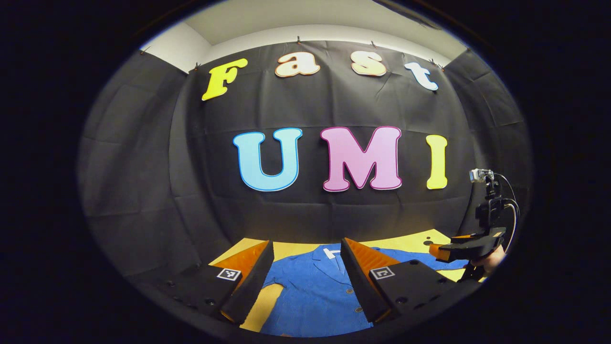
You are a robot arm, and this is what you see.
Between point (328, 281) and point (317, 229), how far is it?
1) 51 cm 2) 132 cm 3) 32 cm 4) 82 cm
3

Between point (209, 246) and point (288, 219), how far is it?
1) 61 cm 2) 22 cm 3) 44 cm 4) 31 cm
1

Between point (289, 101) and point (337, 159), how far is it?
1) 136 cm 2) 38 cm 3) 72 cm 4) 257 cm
2

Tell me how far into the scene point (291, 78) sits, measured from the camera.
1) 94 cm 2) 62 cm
2

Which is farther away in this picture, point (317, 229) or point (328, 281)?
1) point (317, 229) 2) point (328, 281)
1

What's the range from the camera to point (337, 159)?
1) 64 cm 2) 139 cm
1

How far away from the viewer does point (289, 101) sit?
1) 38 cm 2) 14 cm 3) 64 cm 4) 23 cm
3

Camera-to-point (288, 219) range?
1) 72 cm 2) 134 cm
1

